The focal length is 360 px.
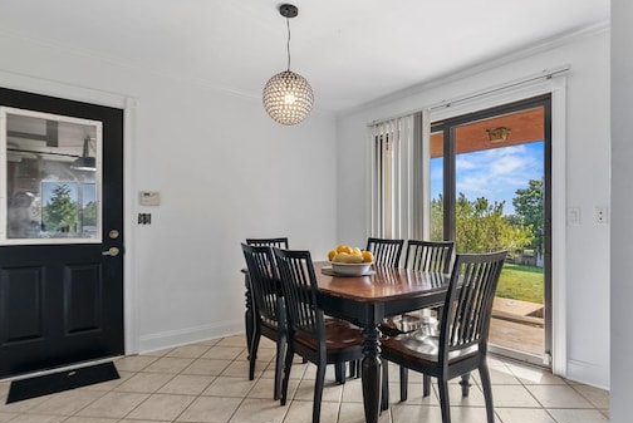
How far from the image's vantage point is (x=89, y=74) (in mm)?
3078

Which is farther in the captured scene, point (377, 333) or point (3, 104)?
point (3, 104)

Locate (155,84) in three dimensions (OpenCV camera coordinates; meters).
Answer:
(-1.44, -1.13, 3.37)

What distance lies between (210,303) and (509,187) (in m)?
3.01

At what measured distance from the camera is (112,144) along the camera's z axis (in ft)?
10.4

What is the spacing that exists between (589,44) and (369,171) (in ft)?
7.21

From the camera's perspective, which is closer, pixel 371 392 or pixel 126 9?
pixel 371 392

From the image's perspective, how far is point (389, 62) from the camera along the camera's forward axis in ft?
10.2

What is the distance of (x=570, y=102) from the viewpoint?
8.35 feet

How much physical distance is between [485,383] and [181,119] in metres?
3.25

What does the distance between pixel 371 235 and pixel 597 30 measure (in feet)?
8.46

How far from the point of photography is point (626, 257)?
1.30 meters

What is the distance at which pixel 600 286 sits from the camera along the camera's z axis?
7.77 feet

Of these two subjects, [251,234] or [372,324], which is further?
[251,234]

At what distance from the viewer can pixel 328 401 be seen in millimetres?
2261

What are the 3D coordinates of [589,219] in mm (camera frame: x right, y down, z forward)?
(1905, 55, 2434)

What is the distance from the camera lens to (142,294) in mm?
3234

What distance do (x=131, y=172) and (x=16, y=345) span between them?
1535mm

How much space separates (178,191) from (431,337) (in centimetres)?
258

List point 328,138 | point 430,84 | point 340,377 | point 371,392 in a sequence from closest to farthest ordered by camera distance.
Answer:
point 371,392, point 340,377, point 430,84, point 328,138

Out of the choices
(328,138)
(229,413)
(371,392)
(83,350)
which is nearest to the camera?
(371,392)

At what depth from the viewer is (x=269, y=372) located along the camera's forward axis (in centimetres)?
273

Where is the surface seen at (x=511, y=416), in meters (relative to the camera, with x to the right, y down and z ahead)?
(1.14, 1.19, 2.01)
